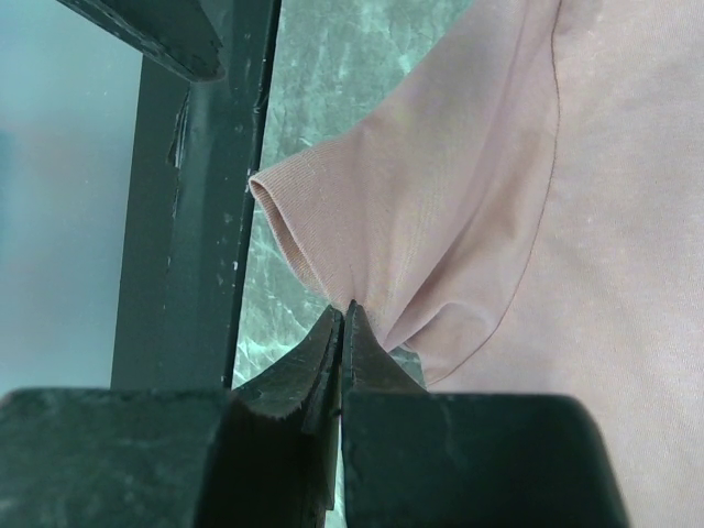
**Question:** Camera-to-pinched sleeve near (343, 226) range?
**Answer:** Estimated at 0.140 m.

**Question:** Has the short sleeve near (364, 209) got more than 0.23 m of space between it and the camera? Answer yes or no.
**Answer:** No.

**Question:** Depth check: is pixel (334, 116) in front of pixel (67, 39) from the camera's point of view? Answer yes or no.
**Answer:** Yes.

